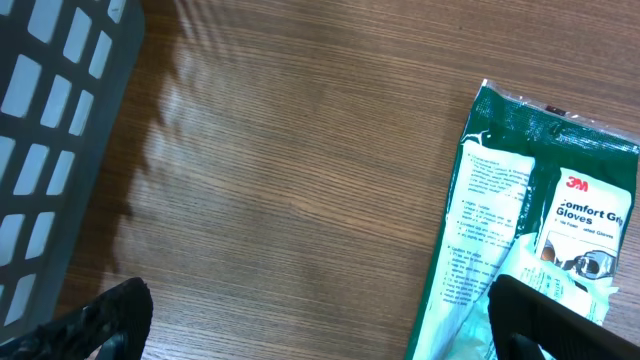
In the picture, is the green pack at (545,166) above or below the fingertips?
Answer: In the picture, the green pack at (545,166) is above the fingertips.
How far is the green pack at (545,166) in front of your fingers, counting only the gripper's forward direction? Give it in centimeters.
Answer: Looks like 14.2 cm.
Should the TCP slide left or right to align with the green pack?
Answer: Confirmed: right.
